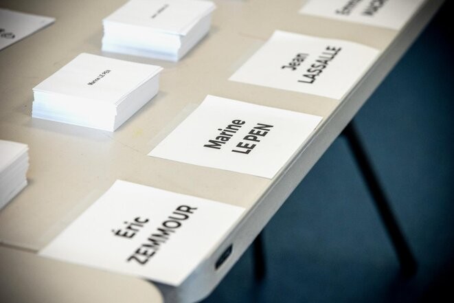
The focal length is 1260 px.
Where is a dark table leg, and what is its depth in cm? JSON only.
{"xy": [380, 202], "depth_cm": 260.6}
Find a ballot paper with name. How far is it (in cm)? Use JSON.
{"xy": [145, 232], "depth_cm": 156.0}
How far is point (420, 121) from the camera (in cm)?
339.7
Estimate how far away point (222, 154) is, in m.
1.727
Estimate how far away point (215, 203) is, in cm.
161.4
